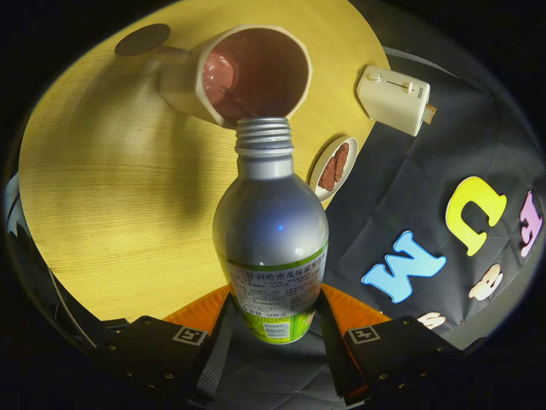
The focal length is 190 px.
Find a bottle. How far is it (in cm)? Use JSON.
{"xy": [271, 221], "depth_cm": 7.6}
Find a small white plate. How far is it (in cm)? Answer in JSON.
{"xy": [323, 194], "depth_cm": 50.2}
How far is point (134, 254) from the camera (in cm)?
20.6
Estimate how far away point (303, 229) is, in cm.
8.0
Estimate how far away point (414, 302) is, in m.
0.588
